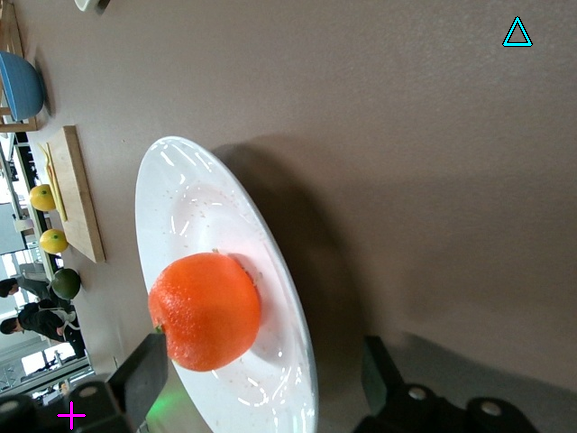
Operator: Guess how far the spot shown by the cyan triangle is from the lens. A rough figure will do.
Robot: 100 mm.
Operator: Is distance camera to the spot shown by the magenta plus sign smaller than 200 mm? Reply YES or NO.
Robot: YES.
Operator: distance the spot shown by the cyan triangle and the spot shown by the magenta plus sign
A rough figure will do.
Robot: 167 mm.
